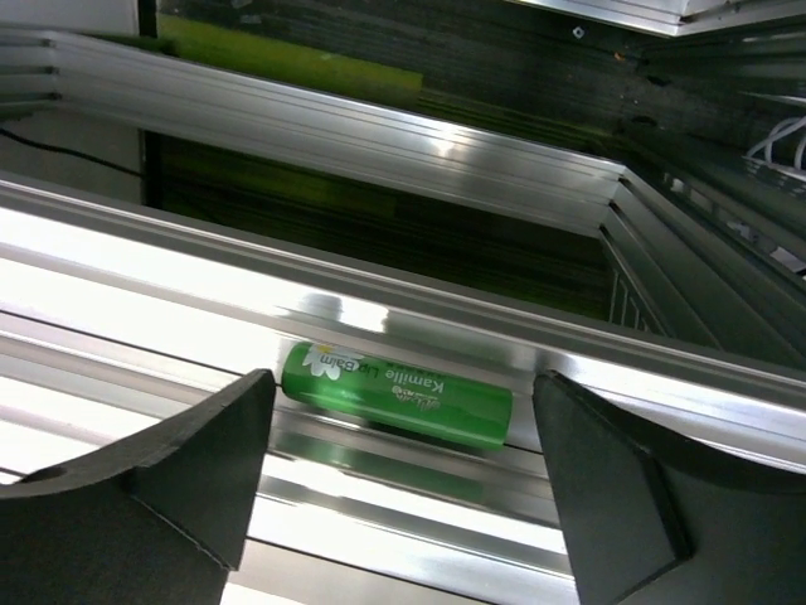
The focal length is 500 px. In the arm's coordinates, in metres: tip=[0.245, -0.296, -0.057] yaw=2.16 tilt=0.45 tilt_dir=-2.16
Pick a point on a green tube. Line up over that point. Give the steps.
Green tube: pixel (435, 403)
Where the gripper would land: (402, 380)
Offset right in the image ≈ 0.011 m
Offset up in the image ≈ -0.001 m
Image right, in the arm's axes = (cos(yaw), sin(yaw)) = (cos(2.16), sin(2.16)) = (-0.556, 0.831)
Image up, in the arm's axes = (-sin(yaw), cos(yaw)) = (-0.831, -0.556)
Move = offset right × image right + offset up × image up = 0.011 × (-0.556, 0.831) + (-0.001) × (-0.831, -0.556) = (-0.005, 0.010) m
Goal = tip + move = (0.245, -0.296) + (-0.005, 0.010) = (0.240, -0.286) m
Distance to move = √((-0.005)² + 0.010²) = 0.011 m
Lined up to begin with (within 0.02 m)? 0.011 < 0.02, so yes
